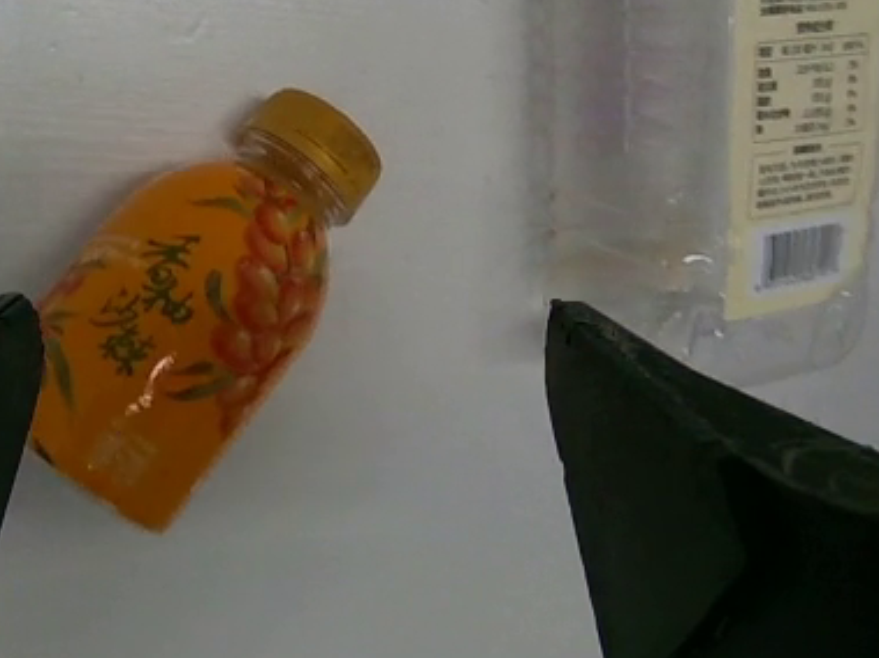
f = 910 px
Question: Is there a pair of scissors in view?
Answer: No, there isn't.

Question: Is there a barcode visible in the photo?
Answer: Yes, there is one.

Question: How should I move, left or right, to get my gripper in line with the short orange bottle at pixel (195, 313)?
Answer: Left.

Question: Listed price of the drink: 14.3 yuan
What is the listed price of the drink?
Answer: The drink is listed at 14.3 yuan.

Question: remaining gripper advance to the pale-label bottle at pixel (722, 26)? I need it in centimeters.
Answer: ~10.1 centimetres.

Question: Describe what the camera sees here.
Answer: An orange bottle with a gold-coloured cap and pictures of fruit lies on a pale surface. To its right is a clear container with a cream label, partly out of view. Dark gripper fingers show at the left and right edges.

